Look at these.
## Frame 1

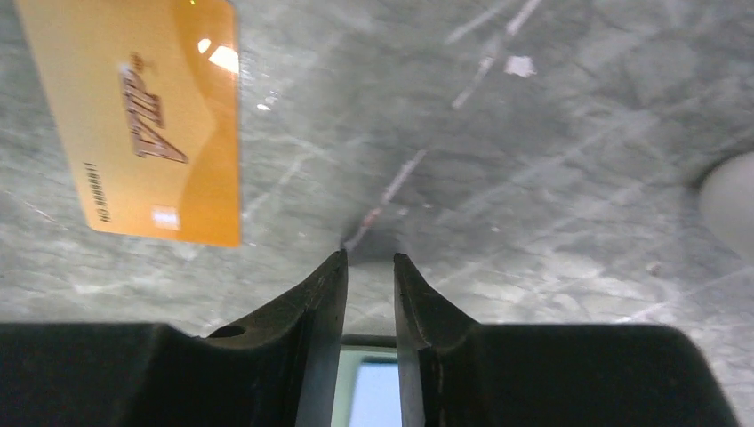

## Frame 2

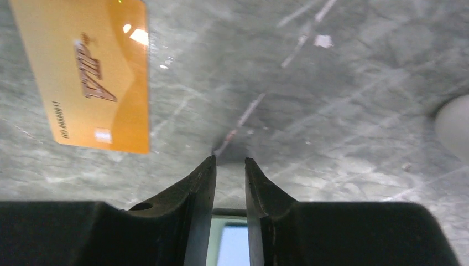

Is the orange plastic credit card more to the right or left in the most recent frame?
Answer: Left.
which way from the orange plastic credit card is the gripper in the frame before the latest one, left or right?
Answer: Right.
